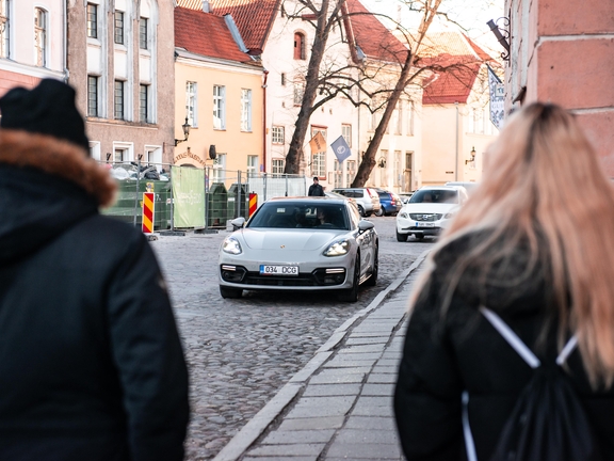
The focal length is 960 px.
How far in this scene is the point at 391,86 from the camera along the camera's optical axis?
62688mm

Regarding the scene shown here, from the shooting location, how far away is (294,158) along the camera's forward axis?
38.7m

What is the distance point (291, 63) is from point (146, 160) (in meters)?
15.0

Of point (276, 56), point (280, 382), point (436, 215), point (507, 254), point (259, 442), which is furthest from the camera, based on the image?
point (276, 56)

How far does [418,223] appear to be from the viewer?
26.3 meters

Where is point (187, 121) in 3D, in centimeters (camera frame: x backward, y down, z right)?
(-4387, -497, -546)

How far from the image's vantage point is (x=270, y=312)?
11.9 metres

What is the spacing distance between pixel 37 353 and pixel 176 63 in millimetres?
42724

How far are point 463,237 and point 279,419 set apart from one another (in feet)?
13.0

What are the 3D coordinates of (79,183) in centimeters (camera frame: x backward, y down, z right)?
(-241, -12, -57)

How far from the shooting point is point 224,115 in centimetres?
4728

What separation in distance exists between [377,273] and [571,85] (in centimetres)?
1137

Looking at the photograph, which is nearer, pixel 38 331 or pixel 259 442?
pixel 38 331

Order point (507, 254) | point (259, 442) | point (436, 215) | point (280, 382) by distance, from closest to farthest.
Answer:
1. point (507, 254)
2. point (259, 442)
3. point (280, 382)
4. point (436, 215)

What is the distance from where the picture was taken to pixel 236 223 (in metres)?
13.4

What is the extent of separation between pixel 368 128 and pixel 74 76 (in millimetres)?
28245

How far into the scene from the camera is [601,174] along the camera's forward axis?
2.36 metres

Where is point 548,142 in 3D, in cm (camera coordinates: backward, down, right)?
(-236, -21, 59)

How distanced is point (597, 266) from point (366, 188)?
43.8 meters

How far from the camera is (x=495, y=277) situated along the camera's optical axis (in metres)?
2.21

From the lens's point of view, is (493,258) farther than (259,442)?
No

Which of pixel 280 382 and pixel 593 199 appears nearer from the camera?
pixel 593 199

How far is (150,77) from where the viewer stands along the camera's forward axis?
42.0 m
